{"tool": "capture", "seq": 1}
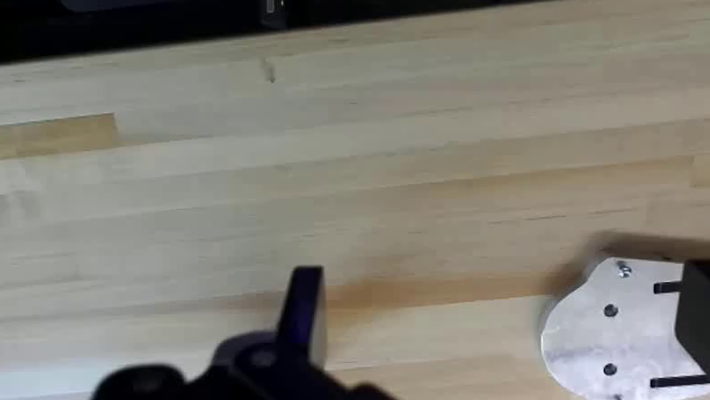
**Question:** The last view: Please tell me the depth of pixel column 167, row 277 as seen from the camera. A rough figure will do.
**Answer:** 69 cm

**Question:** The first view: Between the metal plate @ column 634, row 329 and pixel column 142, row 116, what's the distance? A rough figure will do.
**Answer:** 53 cm

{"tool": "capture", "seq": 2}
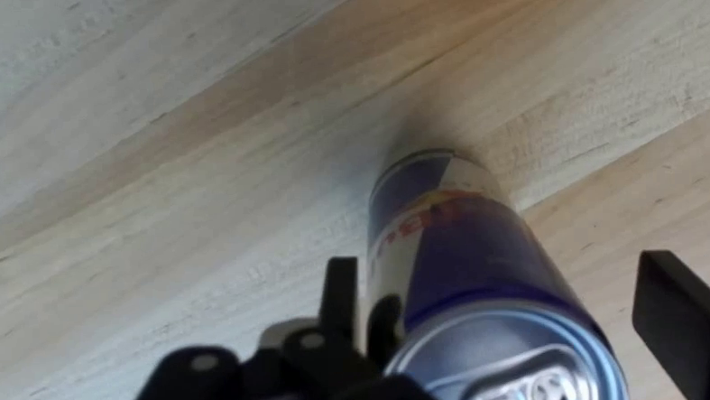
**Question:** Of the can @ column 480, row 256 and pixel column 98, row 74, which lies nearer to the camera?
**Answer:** The can @ column 480, row 256

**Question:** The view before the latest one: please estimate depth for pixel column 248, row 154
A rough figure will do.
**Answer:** 64 cm

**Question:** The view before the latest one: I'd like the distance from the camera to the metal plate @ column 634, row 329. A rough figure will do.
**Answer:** 66 cm

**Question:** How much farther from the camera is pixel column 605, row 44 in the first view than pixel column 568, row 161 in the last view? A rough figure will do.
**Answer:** 35 cm

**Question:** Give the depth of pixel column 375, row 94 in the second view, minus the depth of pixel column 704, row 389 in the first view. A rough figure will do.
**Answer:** -44 cm

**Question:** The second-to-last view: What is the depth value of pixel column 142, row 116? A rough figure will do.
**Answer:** 64 cm

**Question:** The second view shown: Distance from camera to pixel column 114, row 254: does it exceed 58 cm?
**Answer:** No

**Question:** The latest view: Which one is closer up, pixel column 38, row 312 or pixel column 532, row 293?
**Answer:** Pixel column 532, row 293

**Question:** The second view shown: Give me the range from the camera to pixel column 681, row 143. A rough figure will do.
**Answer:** 24 cm

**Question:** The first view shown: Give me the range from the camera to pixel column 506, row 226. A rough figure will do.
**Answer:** 65 cm

